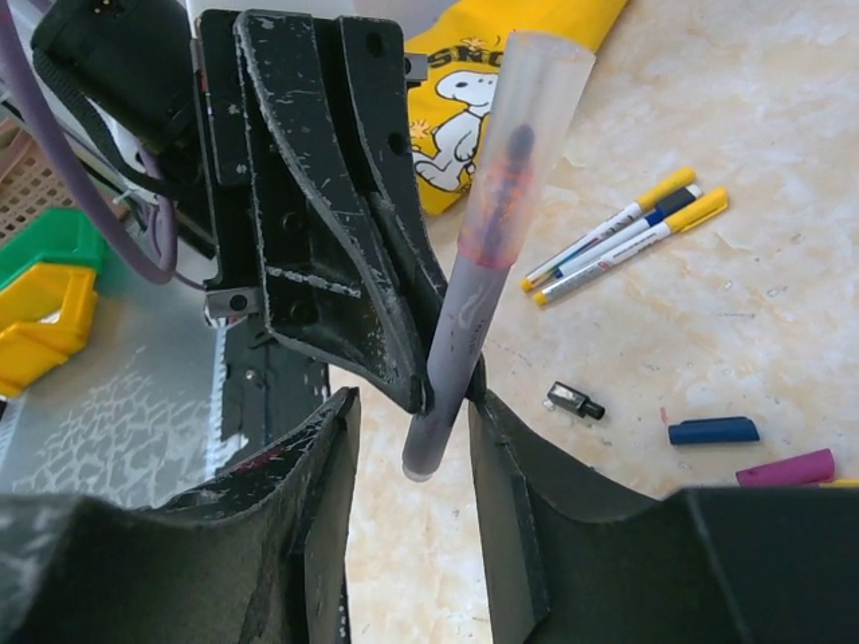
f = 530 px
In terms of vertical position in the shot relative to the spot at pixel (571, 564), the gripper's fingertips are further up.
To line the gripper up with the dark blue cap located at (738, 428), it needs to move 16.1 centimeters to the right.
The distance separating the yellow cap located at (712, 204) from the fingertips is 28.5 centimeters.
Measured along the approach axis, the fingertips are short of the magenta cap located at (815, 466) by 2.5 centimeters.
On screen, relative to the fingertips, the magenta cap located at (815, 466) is lower.
